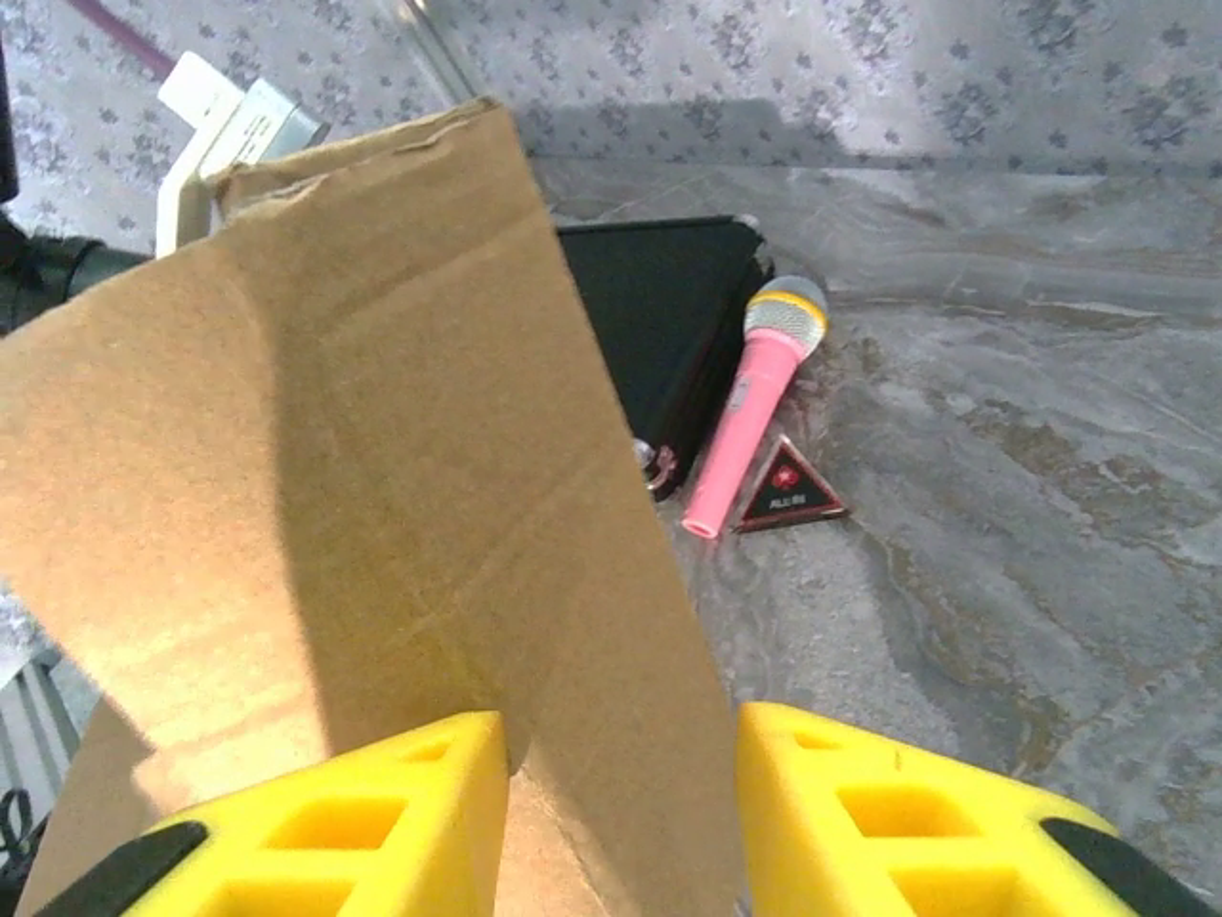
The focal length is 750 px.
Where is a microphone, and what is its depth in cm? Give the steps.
Pixel: (787, 314)
Edges: (695, 489), (807, 280)
Apparent span = √((807 - 695)² + (489 - 280)²) = 237 px
True span ≈ 15.0 cm
Depth = focal length · true span / apparent span = 750 · 15.0 / 237 = 47.5 cm
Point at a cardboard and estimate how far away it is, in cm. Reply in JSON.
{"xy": [325, 501], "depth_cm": 8.6}
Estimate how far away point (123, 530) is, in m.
0.088
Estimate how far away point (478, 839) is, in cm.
7.9
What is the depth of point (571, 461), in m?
0.107
